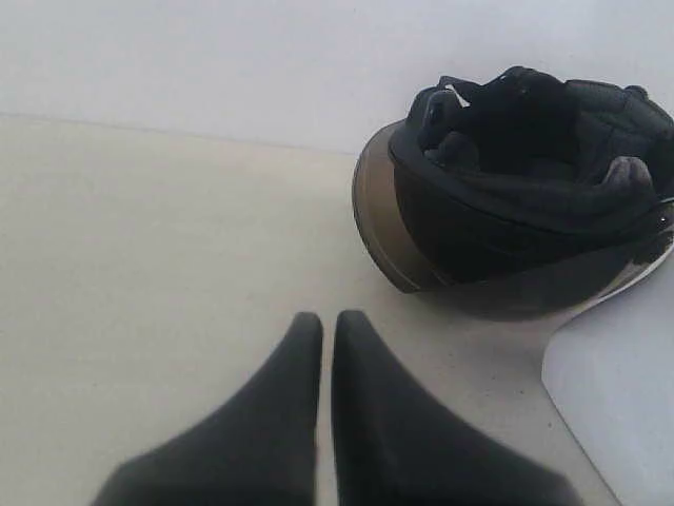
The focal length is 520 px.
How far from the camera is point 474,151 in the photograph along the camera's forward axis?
479 millimetres

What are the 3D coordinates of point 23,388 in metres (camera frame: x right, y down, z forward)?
(-0.195, 0.099, 0.327)

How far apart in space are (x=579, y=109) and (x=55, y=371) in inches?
18.37

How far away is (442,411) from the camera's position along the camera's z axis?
0.075 meters

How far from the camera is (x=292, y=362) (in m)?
0.089

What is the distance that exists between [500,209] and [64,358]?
303mm

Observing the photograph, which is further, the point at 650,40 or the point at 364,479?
the point at 650,40

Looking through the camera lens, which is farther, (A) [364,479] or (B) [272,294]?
(B) [272,294]

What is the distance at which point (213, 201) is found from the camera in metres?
0.535

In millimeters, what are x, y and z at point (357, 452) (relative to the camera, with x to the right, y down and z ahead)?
(3, 32, 75)

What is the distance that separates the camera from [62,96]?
0.625 metres

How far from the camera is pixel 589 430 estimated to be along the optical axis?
1.119 feet

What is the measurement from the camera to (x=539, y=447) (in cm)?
33.3

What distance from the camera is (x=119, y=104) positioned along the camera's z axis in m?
0.633

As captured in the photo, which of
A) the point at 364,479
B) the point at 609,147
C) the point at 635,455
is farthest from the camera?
the point at 609,147

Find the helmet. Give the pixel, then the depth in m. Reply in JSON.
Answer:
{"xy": [527, 200], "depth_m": 0.327}

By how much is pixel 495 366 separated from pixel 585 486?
0.095 meters

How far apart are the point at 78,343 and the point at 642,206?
389 millimetres
